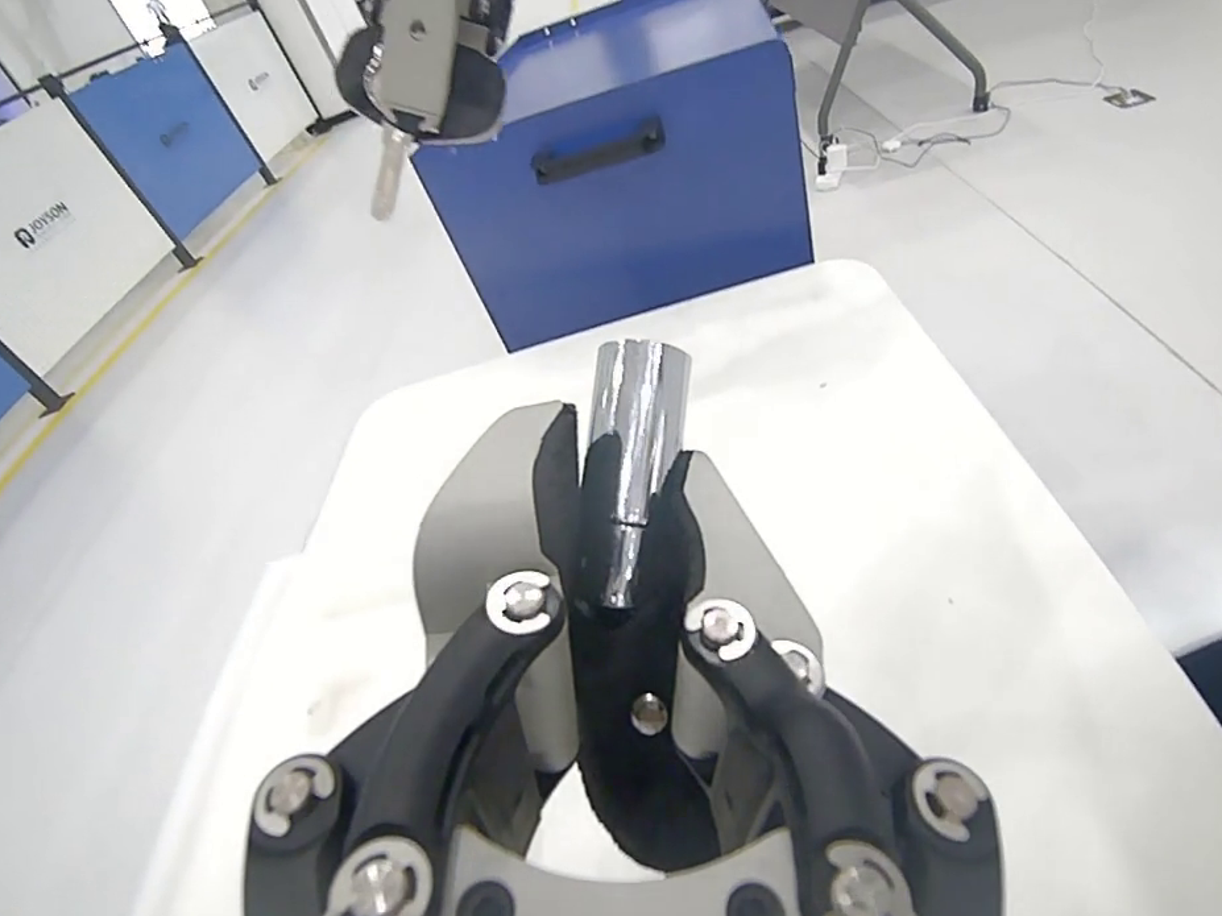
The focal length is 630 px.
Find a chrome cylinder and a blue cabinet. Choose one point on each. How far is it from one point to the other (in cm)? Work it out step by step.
Chrome cylinder: pixel (638, 446), depth: about 12.3 cm
Blue cabinet: pixel (638, 143), depth: about 62.4 cm
Difference across the image: about 32.2 cm
Depth difference = 62.4 - 12.3 = 50.1 cm
Straight-line distance = sqrt(difference across the image^2 + depth difference^2) = sqrt(32.2^2 + 50.1^2) = 59.6 cm
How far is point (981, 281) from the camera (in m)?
1.570
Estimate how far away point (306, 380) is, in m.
2.237
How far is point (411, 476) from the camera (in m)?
0.626
